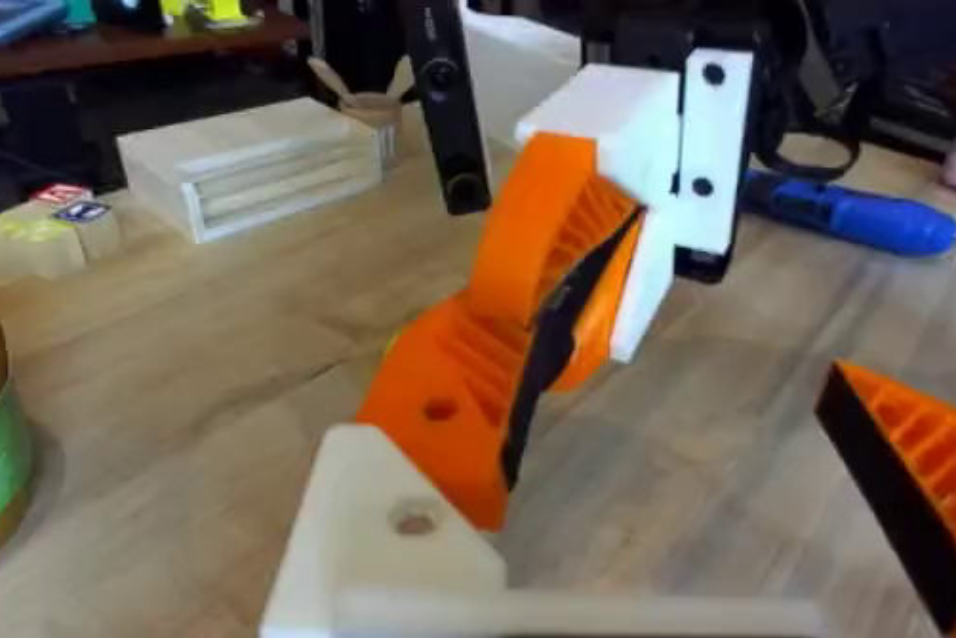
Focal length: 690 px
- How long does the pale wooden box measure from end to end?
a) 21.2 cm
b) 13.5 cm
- a)
